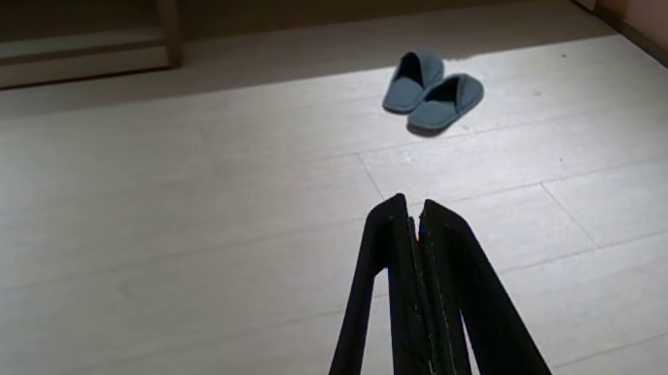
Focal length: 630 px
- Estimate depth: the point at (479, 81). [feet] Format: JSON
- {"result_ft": 5.0}
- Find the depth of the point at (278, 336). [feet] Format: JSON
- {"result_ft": 3.0}
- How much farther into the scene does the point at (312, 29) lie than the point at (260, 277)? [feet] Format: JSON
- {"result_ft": 2.4}
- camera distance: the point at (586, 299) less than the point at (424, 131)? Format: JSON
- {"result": true}
